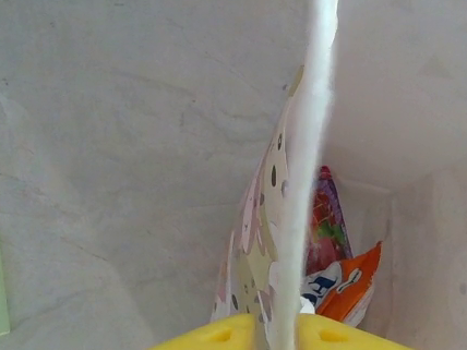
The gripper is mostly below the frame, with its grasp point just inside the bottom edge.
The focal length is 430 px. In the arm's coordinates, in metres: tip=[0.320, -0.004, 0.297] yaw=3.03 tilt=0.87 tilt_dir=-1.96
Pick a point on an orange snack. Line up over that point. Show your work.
Orange snack: at (352, 288)
Spot straight below the gripper: (166, 339)
Offset right in the image ≈ 0.109 m
Offset up in the image ≈ 0.031 m
Image right, in the arm's axes = (cos(yaw), sin(yaw)) = (cos(3.03), sin(3.03)) = (-0.994, 0.111)
Image up, in the arm's axes = (-sin(yaw), cos(yaw)) = (-0.111, -0.994)
Move = offset right × image right + offset up × image up = 0.109 × (-0.994, 0.111) + 0.031 × (-0.111, -0.994) = (-0.112, -0.019) m
Target = tip + move = (0.320, -0.004) + (-0.112, -0.019) = (0.208, -0.023) m
Distance to move = √((-0.112)² + (-0.019)²) = 0.114 m
Lined up already (within 0.02 m)? 0.114 ≥ 0.02, so no
